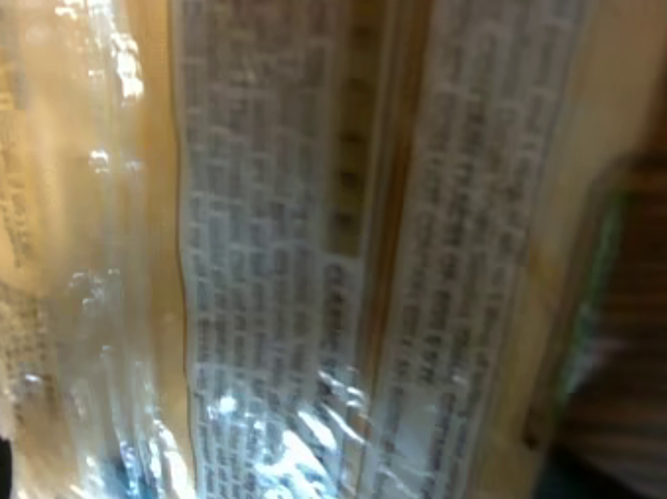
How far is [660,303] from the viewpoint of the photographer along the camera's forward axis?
8.5 cm

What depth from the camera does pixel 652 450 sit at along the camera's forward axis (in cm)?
9.3

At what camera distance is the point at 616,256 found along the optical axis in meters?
0.084

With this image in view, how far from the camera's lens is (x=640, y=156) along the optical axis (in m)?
0.079
